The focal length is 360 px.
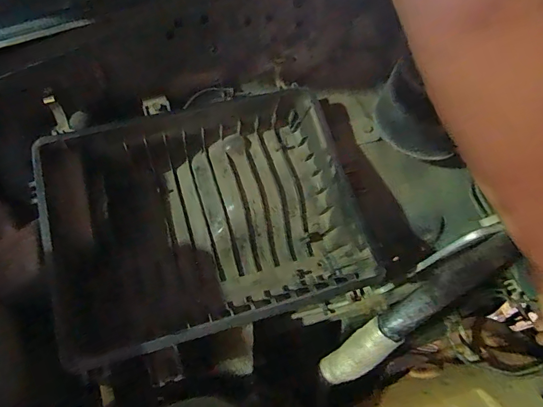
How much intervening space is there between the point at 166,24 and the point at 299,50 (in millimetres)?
185

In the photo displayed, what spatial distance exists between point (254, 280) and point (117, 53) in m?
0.309

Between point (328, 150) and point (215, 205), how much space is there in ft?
0.506

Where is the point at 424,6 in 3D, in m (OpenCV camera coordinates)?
(0.099, -0.129, 0.248)

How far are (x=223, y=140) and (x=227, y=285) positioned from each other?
0.608 ft

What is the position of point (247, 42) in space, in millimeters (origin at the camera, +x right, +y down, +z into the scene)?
(-31, -197, 440)

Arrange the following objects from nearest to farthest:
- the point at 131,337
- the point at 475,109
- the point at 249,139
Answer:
the point at 475,109 < the point at 131,337 < the point at 249,139

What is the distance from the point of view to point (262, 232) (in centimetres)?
46.1

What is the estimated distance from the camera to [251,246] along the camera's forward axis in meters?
0.459

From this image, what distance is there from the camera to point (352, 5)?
450mm

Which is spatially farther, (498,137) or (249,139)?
(249,139)

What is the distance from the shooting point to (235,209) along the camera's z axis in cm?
44.9

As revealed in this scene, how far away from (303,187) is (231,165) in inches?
3.83

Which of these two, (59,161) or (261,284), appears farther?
(261,284)

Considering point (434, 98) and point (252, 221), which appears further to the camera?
point (252, 221)

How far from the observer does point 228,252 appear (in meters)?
0.449

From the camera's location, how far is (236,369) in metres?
0.429

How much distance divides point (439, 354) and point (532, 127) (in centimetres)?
42.5

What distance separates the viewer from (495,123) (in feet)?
0.926

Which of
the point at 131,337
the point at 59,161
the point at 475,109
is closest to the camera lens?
the point at 475,109

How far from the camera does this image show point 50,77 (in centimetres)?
36.4

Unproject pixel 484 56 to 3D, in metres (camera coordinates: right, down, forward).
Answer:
(0.136, -0.095, 0.249)

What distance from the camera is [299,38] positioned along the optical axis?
46.6 centimetres
